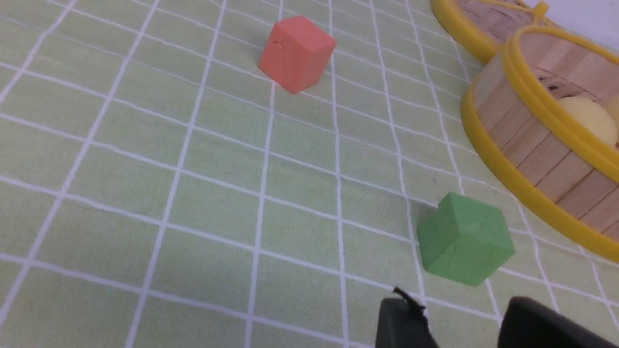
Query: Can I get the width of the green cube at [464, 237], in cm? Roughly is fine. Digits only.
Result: 5
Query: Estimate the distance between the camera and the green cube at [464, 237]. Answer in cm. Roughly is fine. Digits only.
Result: 27
